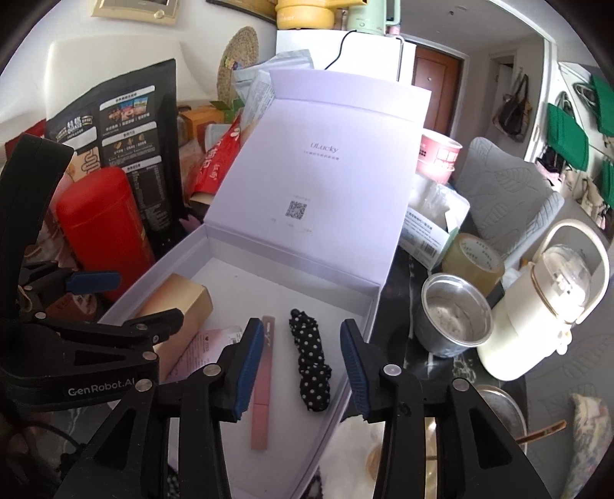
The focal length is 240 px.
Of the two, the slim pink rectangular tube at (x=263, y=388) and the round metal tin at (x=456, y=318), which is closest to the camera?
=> The slim pink rectangular tube.
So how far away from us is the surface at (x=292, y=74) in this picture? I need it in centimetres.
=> About 25.4 cm.
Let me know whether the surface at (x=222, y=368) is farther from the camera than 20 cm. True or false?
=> false
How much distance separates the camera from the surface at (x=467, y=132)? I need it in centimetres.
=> Close to 213.2 cm.
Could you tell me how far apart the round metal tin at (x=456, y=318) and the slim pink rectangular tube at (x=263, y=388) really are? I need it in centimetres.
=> 24.0 cm or so.
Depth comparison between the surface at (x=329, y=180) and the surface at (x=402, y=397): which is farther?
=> The surface at (x=329, y=180) is more distant.
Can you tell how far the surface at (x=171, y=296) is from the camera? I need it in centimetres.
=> The surface at (x=171, y=296) sits about 19.0 cm away.
